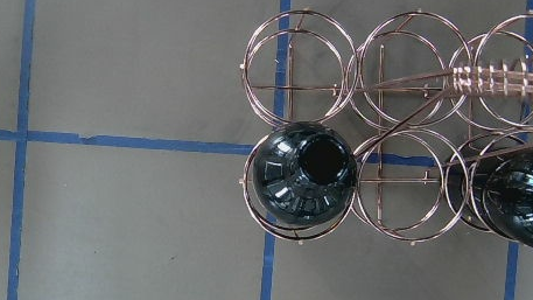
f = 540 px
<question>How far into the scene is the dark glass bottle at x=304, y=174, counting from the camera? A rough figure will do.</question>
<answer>Approx. 0.27 metres</answer>
